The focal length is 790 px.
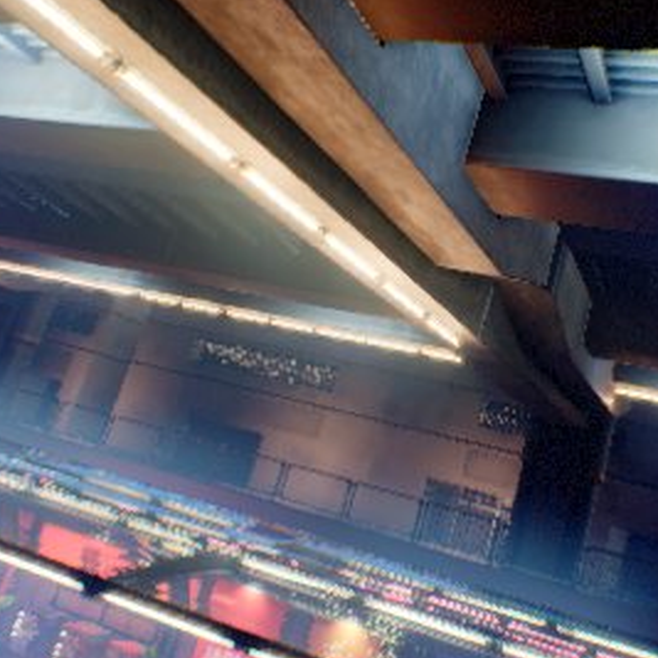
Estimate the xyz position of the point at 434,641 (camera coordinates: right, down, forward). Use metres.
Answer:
(3.13, 8.72, 22.44)

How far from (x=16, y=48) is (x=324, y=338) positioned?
36.3 metres

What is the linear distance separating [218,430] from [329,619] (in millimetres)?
32282

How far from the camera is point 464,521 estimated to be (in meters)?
45.9

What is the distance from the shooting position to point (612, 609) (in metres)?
20.4

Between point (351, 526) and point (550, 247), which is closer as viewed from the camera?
point (550, 247)

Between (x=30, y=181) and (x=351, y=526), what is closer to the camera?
(x=351, y=526)

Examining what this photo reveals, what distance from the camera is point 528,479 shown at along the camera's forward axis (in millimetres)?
31652

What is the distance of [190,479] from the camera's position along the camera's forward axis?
1091 inches

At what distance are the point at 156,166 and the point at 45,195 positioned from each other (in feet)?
49.7

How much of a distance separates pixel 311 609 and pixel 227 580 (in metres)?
2.99

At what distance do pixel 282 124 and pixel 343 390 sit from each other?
39.4 metres

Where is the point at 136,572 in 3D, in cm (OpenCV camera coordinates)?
(-257, 341, 1207)

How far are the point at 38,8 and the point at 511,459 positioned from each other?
39.0 metres

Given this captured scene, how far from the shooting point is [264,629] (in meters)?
24.8

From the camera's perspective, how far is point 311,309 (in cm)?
3301

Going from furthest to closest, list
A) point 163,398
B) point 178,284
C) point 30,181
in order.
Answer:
point 163,398 > point 178,284 > point 30,181

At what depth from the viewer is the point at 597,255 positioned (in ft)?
62.2

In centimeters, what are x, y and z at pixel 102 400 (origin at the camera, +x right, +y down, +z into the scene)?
(-1541, 486, 6043)

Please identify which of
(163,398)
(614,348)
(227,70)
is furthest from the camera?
(163,398)

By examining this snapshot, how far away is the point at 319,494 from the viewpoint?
48411 mm

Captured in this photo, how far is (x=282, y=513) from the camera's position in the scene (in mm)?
25795
